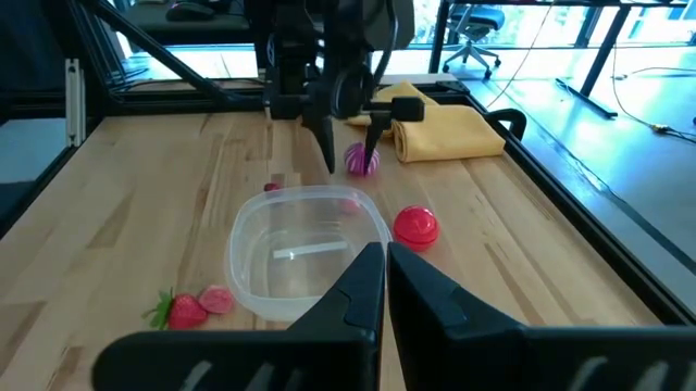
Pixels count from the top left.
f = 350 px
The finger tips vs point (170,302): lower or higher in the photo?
In the photo, the finger tips appear higher than point (170,302).

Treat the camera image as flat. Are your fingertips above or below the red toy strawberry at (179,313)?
The fingertips appear above the red toy strawberry at (179,313) in the camera image.

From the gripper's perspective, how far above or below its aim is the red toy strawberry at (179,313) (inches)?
Should be 6.5 in down.

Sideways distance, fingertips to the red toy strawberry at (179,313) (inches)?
About 6.9 in to the left, I think.

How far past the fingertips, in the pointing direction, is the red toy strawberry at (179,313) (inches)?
Something like 6.9 in.

